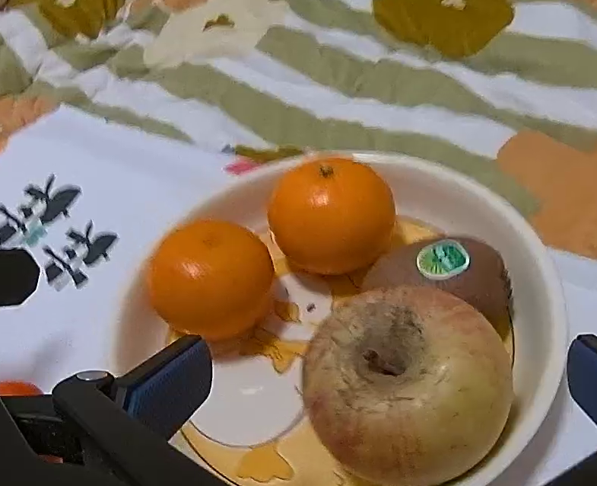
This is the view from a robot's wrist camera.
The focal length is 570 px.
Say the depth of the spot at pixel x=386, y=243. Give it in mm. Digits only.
283

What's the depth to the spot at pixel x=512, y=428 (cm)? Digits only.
18.6

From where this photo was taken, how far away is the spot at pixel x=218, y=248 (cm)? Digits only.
24.6

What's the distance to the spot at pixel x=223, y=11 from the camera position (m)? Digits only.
0.939

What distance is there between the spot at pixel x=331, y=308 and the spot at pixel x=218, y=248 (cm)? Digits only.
6.2

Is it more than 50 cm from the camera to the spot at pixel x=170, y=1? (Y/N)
Y.

